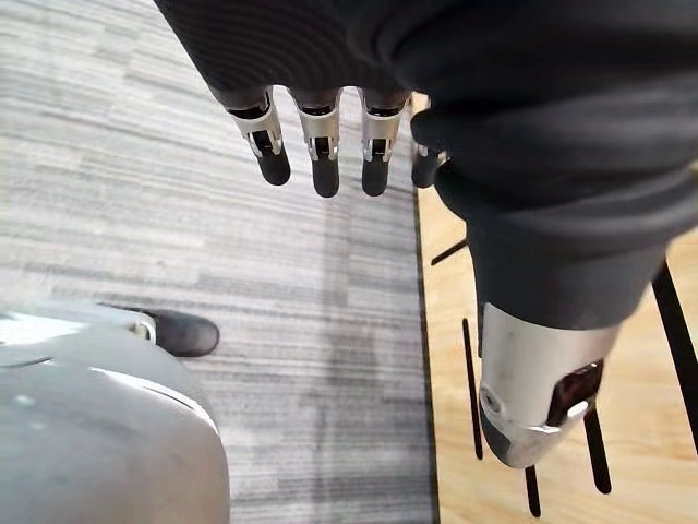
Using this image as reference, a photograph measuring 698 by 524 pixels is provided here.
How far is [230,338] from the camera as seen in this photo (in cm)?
59.3

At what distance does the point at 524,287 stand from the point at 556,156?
0.026 metres

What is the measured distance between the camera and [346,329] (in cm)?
67.7

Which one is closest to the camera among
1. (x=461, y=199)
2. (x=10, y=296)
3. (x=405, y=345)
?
(x=461, y=199)

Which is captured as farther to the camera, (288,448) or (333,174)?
(288,448)

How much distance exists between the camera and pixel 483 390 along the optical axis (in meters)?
0.088

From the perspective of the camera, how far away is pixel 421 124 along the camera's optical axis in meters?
0.066

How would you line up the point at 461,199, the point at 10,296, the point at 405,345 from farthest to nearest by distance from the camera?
the point at 405,345
the point at 10,296
the point at 461,199

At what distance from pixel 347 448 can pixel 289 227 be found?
17.63 inches

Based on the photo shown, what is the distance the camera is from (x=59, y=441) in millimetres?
137

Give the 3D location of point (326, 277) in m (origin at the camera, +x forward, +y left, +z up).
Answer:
(0.694, 0.067, -0.013)

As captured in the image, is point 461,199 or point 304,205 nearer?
point 461,199

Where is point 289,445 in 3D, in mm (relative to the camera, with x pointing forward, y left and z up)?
(584, 122, -308)

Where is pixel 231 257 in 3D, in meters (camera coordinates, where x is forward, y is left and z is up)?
(0.634, 0.244, 0.028)

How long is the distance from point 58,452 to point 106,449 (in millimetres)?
18

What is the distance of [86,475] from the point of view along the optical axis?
0.133m

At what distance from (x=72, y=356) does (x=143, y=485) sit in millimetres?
107

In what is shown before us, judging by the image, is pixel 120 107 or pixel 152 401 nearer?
pixel 152 401

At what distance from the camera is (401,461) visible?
64.5 cm

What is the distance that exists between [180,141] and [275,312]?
1.302ft

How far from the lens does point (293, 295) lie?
0.657 meters

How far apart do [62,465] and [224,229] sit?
556 millimetres

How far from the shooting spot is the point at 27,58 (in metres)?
0.614
